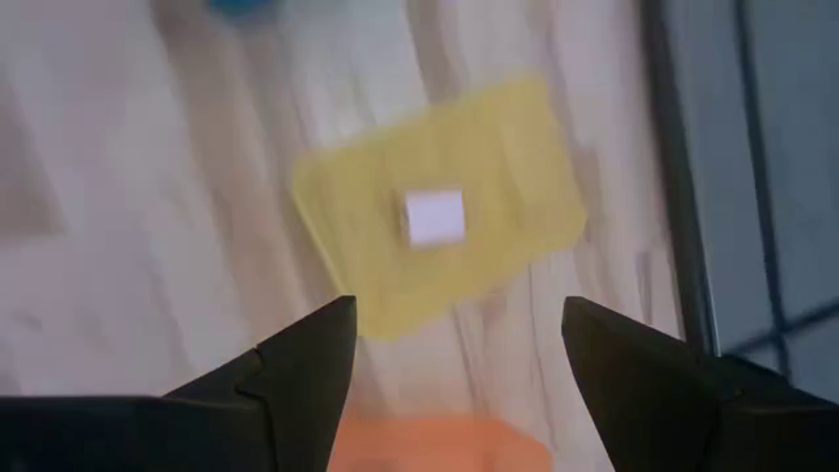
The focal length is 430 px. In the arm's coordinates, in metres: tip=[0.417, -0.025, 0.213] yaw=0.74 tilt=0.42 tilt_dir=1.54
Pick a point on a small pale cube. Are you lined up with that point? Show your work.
Small pale cube: pixel (435, 222)
Spot straight below the gripper: (347, 243)
Error right in the picture ≈ 0.062 m
Error up in the picture ≈ 0.016 m
Picture right, in the arm's axes = (cos(yaw), sin(yaw)) = (cos(0.74), sin(0.74)) = (0.738, 0.674)
Picture up, in the arm's axes = (-sin(yaw), cos(yaw)) = (-0.674, 0.738)
Move = error right × picture right + error up × picture up = 0.062 × (0.738, 0.674) + 0.016 × (-0.674, 0.738) = (0.035, 0.054) m
Target = tip + move = (0.417, -0.025) + (0.035, 0.054) = (0.452, 0.029) m
Length of the move = √(0.035² + 0.054²) = 0.064 m
Lined up (within 0.02 m)? 0.064 ≥ 0.02, so no
